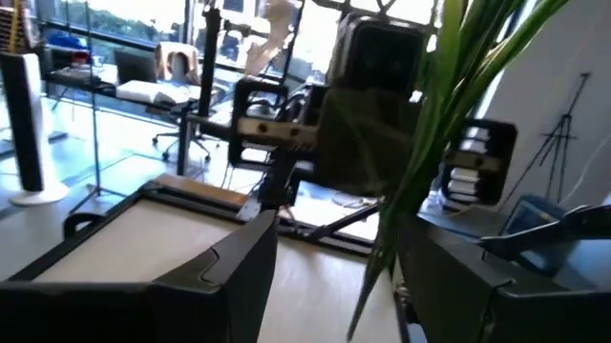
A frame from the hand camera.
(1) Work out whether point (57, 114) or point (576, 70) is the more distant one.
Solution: Point (57, 114)
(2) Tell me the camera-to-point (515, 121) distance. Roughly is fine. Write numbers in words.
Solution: Two hundred eighty-two centimetres
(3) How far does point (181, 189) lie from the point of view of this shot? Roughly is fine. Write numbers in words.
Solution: Ninety-four centimetres
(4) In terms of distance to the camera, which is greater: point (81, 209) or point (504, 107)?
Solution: Point (504, 107)
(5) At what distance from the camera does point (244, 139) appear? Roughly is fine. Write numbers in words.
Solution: Eighteen centimetres
